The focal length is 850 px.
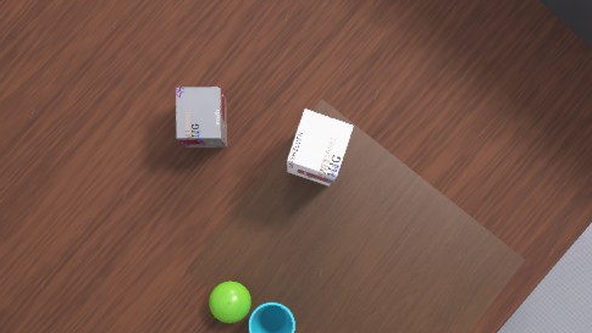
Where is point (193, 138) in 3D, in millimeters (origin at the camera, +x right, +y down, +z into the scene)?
(-150, -41, 1274)

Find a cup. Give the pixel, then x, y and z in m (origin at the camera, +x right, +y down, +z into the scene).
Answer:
[271, 325], at (-0.040, 0.258, 1.380)

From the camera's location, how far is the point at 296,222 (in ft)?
4.584

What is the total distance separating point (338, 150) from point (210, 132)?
206mm

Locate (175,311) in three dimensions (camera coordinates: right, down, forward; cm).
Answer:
(-19.5, 23.5, 138.5)

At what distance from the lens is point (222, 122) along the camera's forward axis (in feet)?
4.335

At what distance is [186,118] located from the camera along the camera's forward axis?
1.276 m

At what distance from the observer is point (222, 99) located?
1.331 meters

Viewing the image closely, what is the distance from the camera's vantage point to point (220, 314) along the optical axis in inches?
52.39

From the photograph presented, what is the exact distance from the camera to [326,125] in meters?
1.191

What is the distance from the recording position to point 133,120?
4.619 ft

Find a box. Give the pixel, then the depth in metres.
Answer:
(319,148), 1.188 metres

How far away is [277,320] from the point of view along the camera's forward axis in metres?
1.381
